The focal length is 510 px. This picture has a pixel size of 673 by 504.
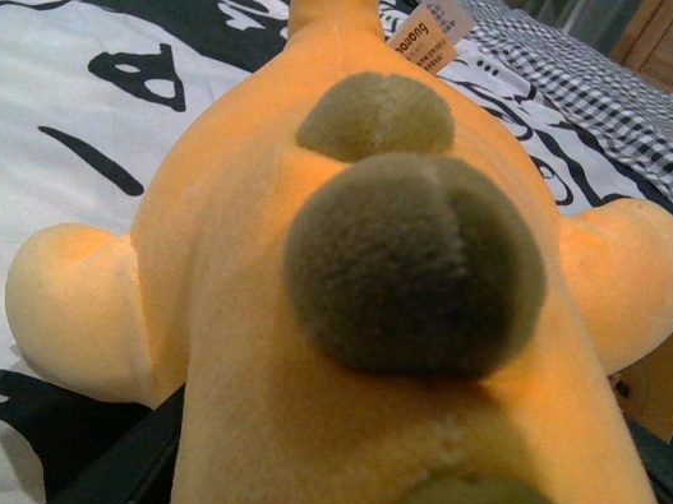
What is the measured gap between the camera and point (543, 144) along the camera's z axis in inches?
20.79

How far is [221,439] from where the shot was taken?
6.2 cm

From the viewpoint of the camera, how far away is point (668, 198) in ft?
1.72

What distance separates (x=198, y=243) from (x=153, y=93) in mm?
260

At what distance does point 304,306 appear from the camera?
61 mm

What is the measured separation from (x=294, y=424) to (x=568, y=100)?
30.37 inches

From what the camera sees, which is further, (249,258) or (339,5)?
(339,5)

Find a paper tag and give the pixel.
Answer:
(432, 29)

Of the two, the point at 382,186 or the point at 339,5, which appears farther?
the point at 339,5

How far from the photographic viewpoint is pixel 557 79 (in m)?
0.75

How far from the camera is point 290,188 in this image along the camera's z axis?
0.07 meters

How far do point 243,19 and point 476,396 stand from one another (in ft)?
1.74

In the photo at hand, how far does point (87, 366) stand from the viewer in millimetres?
113

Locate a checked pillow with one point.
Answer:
[589,87]

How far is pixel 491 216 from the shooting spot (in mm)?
59

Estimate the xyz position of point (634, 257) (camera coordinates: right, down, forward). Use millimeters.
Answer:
(74, 1, 125)

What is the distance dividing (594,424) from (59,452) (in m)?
0.14

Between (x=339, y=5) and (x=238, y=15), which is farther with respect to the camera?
(x=238, y=15)

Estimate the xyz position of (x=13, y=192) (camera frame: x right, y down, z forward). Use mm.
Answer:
(-135, -25, 211)

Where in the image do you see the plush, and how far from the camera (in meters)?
(349, 342), 0.058 meters
